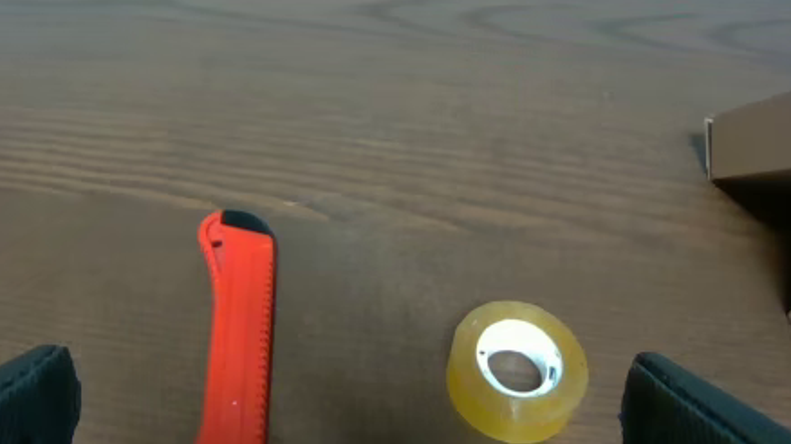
In image coordinates where y increases downward, which object has the smaller y value: the red box cutter or the yellow tape roll? the red box cutter
Consider two statements: the yellow tape roll is to the right of the red box cutter, and the yellow tape roll is to the left of the red box cutter. Which statement holds, the first claim or the second claim? the first claim
If the yellow tape roll were pushed a little toward the right edge of the frame, would it get farther from the centre? yes
Suppose the image were accidentally flipped top-to-bottom. On which side of centre would the red box cutter then be, left or right? left
